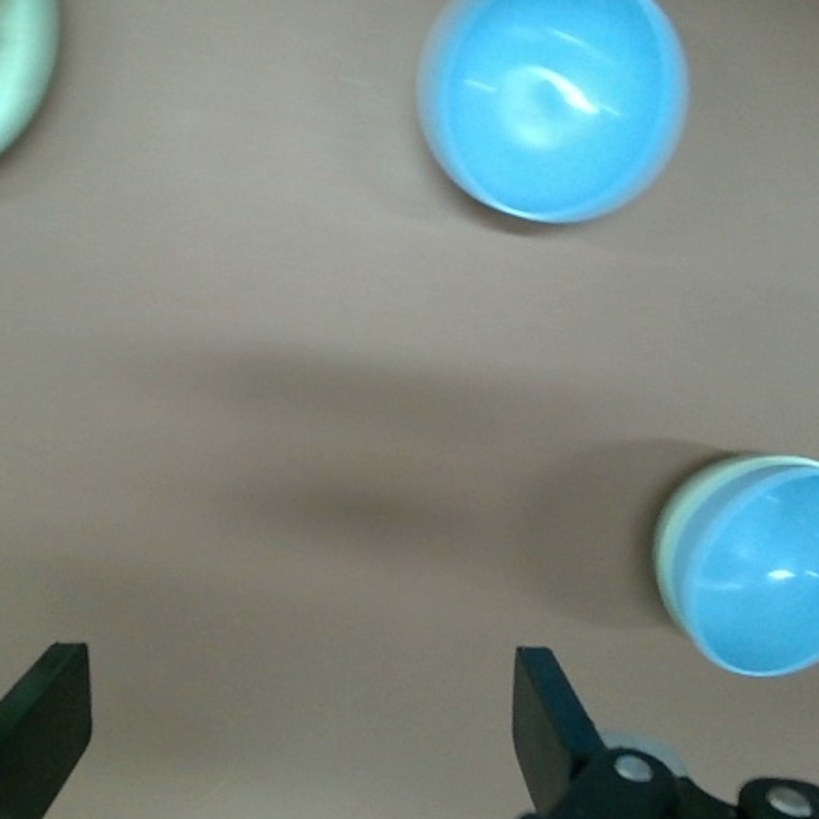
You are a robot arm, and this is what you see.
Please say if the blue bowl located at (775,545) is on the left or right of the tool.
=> right
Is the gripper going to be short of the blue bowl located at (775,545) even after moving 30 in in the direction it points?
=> No.
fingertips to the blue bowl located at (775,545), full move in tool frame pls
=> Right: 11.5 in / down: 2.6 in / forward: 12.0 in.
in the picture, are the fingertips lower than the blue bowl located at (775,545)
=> Yes.
